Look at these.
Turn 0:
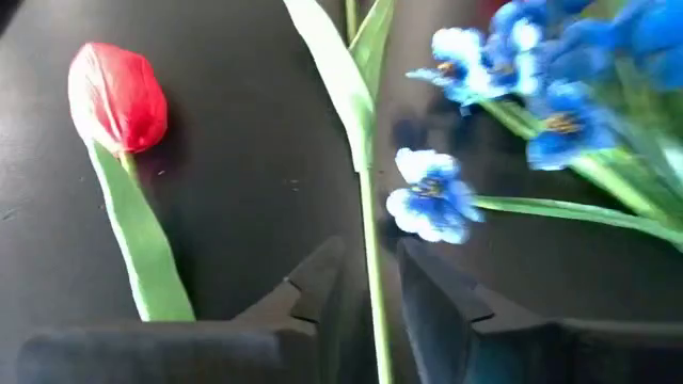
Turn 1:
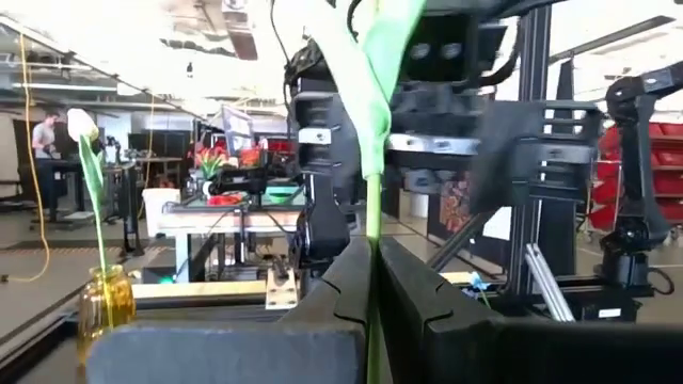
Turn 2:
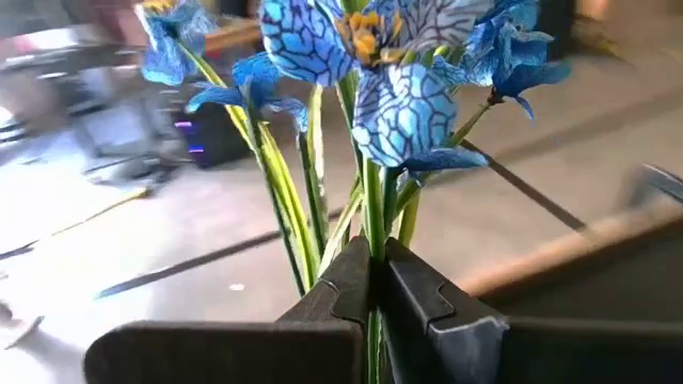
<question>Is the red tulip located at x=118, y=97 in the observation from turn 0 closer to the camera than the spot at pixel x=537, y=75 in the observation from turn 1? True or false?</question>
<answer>true</answer>
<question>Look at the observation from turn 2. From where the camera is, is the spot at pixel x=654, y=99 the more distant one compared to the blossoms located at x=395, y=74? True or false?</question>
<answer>true</answer>
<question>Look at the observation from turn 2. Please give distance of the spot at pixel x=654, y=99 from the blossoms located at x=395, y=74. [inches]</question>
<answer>129.6</answer>
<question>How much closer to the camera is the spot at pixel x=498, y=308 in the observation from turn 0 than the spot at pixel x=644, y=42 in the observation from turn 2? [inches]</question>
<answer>126.0</answer>
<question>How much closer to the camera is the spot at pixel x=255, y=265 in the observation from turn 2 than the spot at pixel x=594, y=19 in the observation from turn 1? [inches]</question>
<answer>58.8</answer>
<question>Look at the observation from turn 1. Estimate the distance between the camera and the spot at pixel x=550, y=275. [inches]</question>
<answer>22.2</answer>
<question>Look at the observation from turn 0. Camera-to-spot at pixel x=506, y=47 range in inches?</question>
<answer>5.1</answer>
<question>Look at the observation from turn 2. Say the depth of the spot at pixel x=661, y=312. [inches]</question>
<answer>15.3</answer>
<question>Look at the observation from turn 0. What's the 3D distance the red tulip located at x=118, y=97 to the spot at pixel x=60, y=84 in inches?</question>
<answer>2.5</answer>
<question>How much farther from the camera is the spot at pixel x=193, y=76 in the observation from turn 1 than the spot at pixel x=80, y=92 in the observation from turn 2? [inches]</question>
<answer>61.1</answer>
